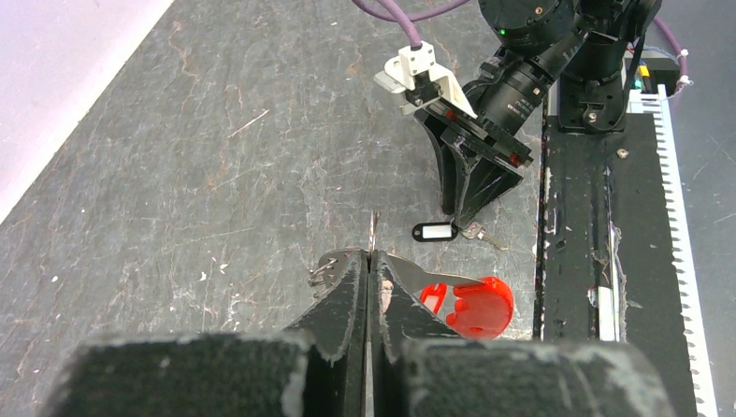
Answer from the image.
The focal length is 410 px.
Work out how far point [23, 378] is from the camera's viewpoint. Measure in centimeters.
43.5cm
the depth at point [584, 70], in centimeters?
46.3cm
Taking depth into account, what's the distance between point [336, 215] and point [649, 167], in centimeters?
33.7cm
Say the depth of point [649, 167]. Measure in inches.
16.2in
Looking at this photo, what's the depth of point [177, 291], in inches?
17.8in
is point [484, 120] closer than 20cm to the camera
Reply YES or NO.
NO
